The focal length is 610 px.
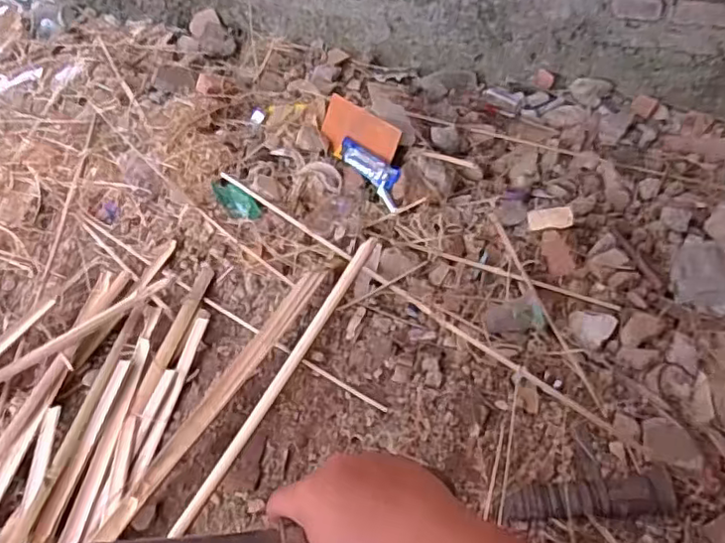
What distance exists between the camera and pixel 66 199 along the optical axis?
1.196 meters

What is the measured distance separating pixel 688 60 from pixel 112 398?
135.7 centimetres

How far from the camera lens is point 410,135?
48.25 inches

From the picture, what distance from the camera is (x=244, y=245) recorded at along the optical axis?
113.1cm

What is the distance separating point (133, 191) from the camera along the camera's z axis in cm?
120.4

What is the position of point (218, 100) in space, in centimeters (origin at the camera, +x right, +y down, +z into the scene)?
(-32.7, -38.8, 138.8)

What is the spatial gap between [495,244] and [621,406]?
353mm

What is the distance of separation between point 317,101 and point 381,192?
0.365 m

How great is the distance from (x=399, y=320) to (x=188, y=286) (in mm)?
380

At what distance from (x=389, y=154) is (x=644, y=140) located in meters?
0.597

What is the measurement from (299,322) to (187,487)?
319 mm

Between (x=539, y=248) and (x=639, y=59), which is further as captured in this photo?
(x=639, y=59)

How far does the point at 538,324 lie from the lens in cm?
103.0

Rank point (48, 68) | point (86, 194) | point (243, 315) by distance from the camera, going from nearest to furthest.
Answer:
point (243, 315) → point (86, 194) → point (48, 68)

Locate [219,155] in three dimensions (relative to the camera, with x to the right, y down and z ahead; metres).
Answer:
(-0.290, -0.236, 1.239)

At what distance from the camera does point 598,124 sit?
1391 millimetres

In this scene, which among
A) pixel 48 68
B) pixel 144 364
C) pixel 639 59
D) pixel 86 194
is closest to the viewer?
pixel 144 364

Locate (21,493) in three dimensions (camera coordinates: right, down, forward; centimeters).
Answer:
(-47.4, 30.8, 84.2)

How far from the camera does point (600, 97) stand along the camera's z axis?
142.3 centimetres

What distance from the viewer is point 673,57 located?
1372 millimetres

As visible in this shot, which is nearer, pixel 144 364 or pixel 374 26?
pixel 144 364

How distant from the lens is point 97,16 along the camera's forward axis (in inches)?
68.09
